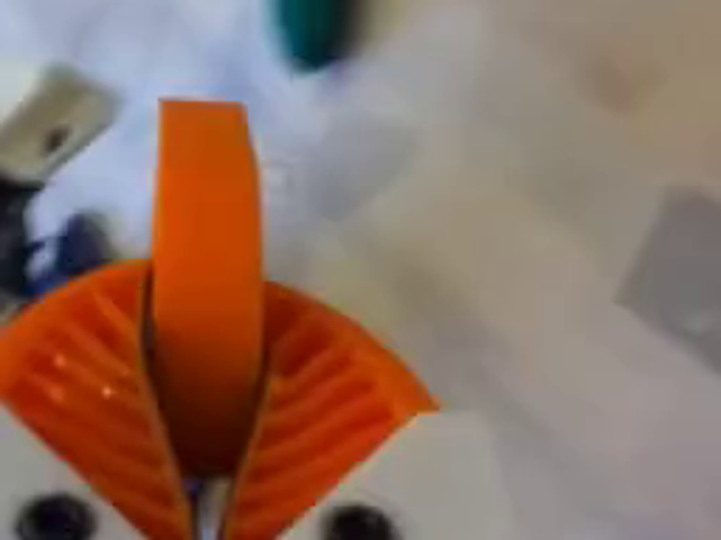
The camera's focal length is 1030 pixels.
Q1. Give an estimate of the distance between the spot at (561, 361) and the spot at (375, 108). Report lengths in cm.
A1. Around 13.8cm.

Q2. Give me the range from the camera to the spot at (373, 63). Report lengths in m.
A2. 0.440m, roughly.

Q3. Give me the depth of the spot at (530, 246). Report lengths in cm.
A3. Depth: 37.4cm.

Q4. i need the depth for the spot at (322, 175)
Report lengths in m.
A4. The spot at (322, 175) sits about 0.459m away.

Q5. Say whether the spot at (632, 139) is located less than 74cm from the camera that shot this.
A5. Yes.

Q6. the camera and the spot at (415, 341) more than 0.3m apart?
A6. Yes.

